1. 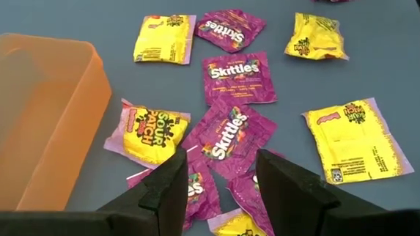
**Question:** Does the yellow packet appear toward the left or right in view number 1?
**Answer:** Right.

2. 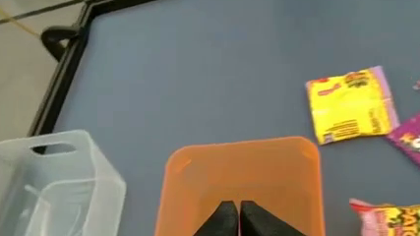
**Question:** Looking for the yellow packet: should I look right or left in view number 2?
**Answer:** Right.

